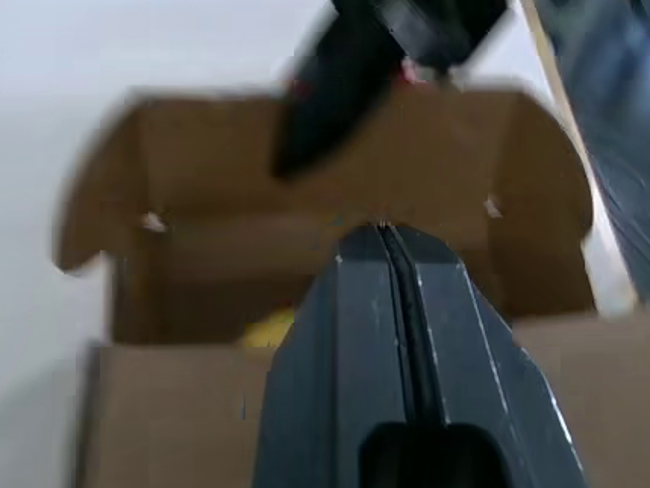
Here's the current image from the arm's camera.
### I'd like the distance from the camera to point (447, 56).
6.5 inches.

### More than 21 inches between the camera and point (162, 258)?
No.

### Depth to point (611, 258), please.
11.8 inches.

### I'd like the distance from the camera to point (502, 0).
5.9 inches.

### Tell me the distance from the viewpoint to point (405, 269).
3.0 inches.

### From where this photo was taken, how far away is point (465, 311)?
2.7 inches.

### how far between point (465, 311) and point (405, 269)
0.4 inches.

